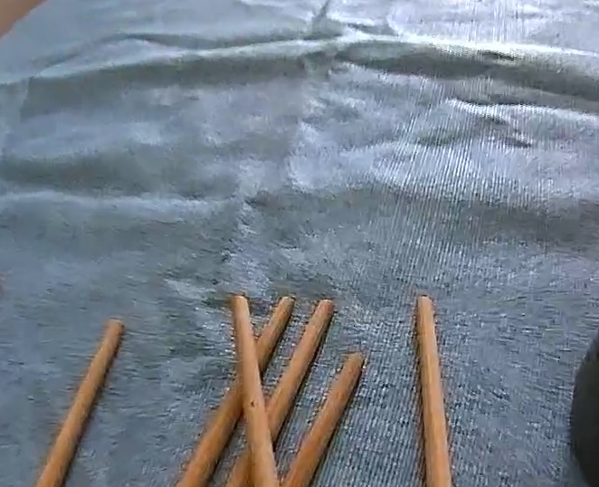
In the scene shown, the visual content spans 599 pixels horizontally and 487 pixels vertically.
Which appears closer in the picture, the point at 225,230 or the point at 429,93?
the point at 225,230

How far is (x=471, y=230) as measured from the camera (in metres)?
0.189

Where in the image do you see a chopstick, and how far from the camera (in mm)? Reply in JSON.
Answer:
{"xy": [257, 407], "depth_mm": 149}

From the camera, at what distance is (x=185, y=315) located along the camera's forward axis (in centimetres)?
18.3

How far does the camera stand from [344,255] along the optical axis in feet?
0.619

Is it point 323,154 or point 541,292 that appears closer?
point 541,292

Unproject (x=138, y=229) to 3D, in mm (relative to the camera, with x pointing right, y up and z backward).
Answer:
(-63, 7, -214)

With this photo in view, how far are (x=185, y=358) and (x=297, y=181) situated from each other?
3.24 inches

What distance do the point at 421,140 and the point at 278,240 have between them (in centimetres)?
7.5

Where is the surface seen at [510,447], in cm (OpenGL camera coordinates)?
(6.0, -5.4, -13.9)

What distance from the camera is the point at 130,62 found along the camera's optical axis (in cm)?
30.5

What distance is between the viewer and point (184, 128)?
0.253m

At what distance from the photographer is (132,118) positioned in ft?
0.881

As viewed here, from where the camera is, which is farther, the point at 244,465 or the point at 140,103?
the point at 140,103

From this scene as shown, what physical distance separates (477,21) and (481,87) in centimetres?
7.2

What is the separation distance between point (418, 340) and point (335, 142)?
0.324ft

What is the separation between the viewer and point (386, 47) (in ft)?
0.885

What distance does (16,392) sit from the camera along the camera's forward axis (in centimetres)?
17.4
